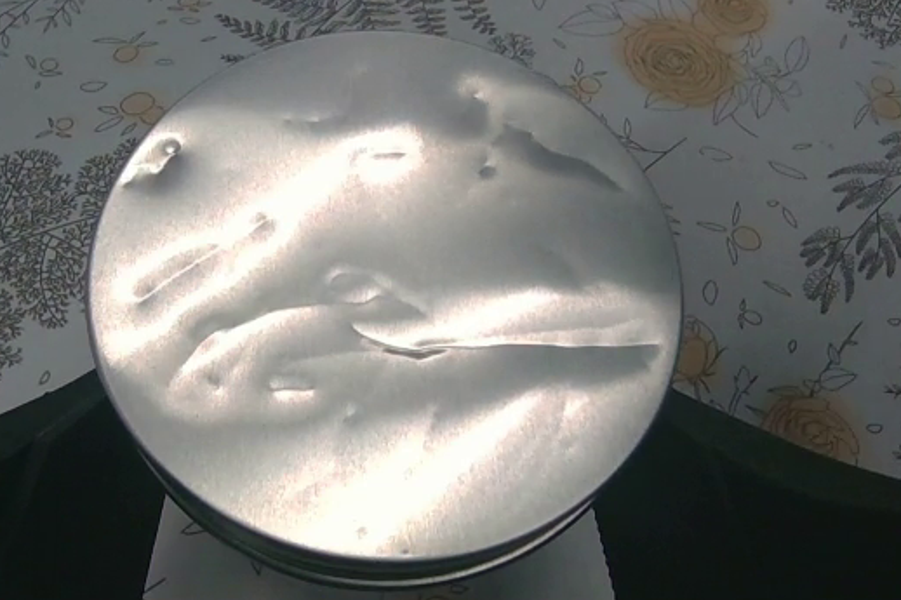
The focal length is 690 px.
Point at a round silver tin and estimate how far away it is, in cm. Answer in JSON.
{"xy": [387, 317], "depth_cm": 8.9}
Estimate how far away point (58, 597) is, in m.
0.09
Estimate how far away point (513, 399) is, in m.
0.09
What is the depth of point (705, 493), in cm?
8.5
